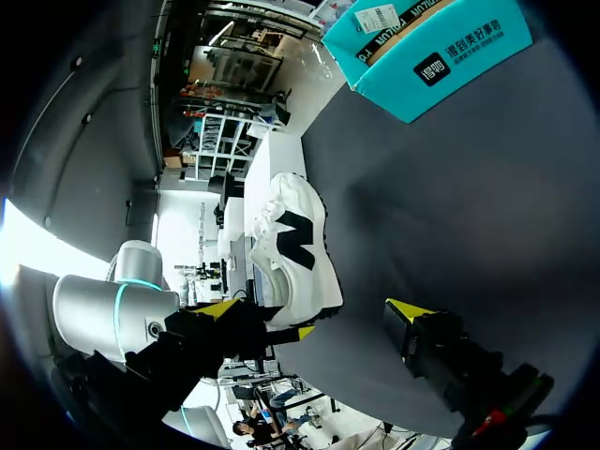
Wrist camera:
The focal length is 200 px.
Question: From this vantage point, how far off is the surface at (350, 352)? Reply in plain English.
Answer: From the viewpoint of this photo, the surface at (350, 352) is 44.9 cm away.

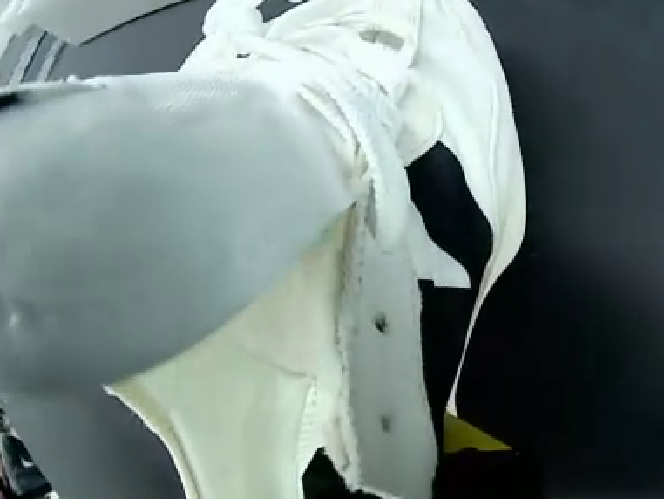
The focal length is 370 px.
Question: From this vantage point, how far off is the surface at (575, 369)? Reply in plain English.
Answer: From the viewpoint of this photo, the surface at (575, 369) is 14.4 cm away.

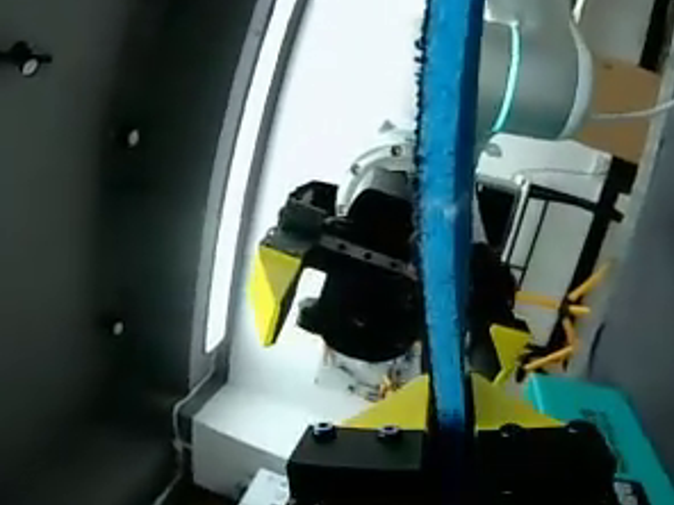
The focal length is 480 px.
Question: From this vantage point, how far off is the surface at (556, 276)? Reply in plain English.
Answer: From the viewpoint of this photo, the surface at (556, 276) is 307.4 cm away.

